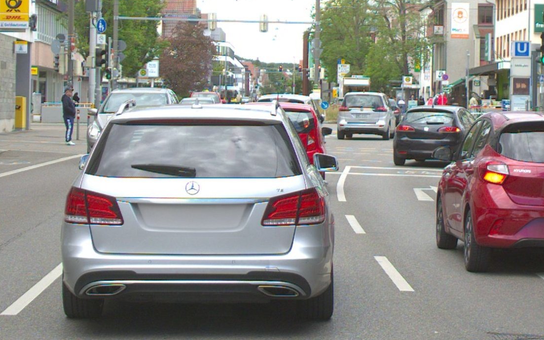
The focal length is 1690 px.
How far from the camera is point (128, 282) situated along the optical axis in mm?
10166

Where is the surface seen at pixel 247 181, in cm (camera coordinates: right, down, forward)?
(-15, 7, 1027)

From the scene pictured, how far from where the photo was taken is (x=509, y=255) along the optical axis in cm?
1463

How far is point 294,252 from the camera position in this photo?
10.3 meters

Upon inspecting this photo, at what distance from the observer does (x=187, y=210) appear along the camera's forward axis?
10258 millimetres

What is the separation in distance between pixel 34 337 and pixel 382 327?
2.37m

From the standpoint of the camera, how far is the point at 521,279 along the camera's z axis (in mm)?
14971

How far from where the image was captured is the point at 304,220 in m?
10.5

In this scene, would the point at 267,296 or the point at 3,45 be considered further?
the point at 3,45

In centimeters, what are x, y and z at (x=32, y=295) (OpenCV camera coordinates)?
(-186, 97, 1313)

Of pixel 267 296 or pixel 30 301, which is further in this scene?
pixel 30 301

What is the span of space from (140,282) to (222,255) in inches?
20.4

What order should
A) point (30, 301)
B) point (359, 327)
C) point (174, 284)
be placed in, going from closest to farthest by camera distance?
1. point (174, 284)
2. point (359, 327)
3. point (30, 301)

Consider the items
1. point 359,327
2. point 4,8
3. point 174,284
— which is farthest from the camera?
point 4,8

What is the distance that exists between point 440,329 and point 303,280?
166 cm

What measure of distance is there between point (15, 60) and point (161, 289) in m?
48.4

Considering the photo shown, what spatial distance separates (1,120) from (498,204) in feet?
138

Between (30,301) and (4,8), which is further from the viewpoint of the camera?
(4,8)

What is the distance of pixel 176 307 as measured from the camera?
10380 millimetres

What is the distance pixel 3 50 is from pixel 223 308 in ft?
153

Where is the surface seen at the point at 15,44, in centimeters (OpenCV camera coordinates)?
(-880, -426, 5781)

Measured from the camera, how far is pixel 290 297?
33.5ft

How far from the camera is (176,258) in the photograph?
10.3 m
